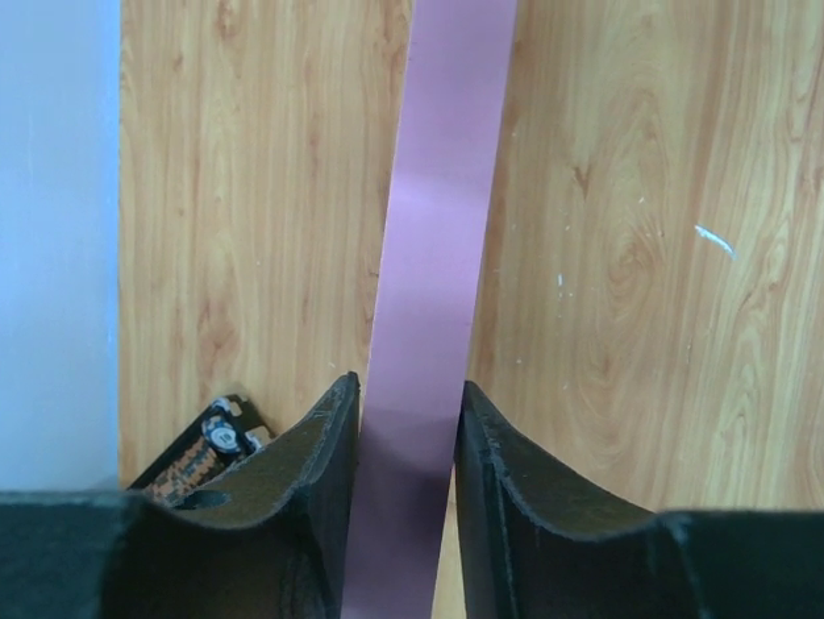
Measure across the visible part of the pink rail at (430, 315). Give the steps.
Real span: about 2.1 cm
Endpoints: (376, 308), (472, 321)
Span in the image = sqrt((472 - 376)^2 + (321 - 308)^2) = 97 px
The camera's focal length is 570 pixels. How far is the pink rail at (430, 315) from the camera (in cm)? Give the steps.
Depth = focal length * real span / span in the image = 570 * 2.1 / 97 = 12.3 cm
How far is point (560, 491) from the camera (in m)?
0.078
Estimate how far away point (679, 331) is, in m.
0.394
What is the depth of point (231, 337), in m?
0.575
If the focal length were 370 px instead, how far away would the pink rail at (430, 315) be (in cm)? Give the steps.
Depth = focal length * real span / span in the image = 370 * 2.1 / 97 = 8.0 cm
